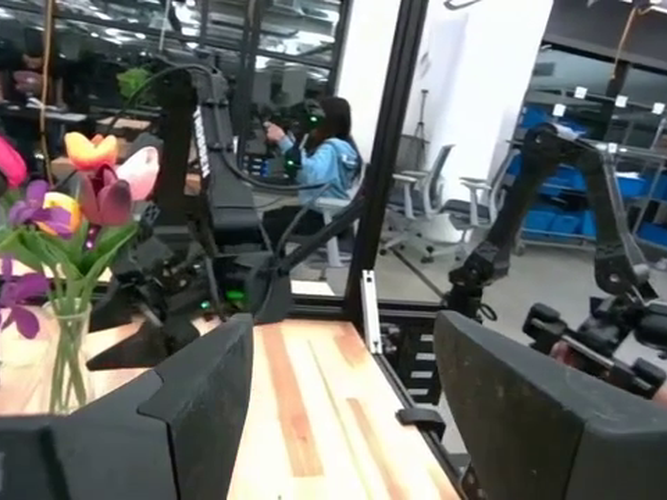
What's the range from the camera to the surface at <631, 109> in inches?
197.0
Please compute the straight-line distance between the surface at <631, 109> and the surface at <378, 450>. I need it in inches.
225.9
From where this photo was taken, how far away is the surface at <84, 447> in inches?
1.5
